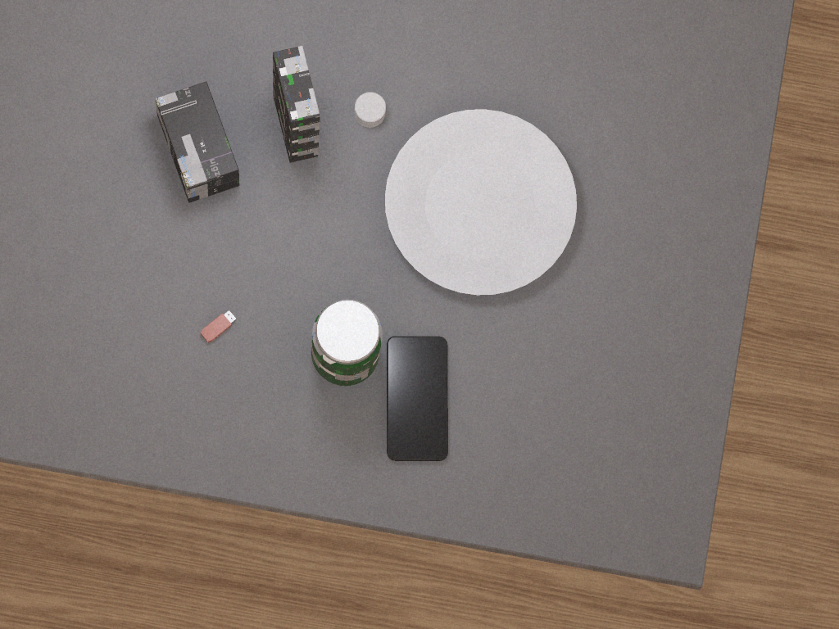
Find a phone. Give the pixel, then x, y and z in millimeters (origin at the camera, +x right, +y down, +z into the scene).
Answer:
(417, 398), at (-3, 106, 3877)

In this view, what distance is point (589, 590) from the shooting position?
4.503m

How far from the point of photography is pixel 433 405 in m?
3.876

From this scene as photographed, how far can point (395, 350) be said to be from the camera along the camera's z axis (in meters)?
3.889

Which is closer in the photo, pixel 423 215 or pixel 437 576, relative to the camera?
pixel 423 215

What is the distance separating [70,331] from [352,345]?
38.0cm

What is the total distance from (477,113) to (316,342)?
0.395 metres

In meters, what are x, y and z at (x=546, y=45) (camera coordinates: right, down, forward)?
(0.165, -0.349, 3.997)

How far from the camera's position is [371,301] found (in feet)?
12.829

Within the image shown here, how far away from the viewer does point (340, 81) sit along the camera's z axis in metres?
3.973

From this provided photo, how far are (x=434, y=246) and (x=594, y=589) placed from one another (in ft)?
2.608

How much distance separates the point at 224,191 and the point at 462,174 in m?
0.306

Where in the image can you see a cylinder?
(369, 110)

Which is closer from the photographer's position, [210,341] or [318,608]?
[210,341]

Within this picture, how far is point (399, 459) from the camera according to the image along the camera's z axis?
3.859 m

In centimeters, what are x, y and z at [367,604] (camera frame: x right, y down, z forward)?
(-7.6, 42.2, 448.3)

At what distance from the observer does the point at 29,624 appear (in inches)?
175.35

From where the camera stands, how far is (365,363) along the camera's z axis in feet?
12.388
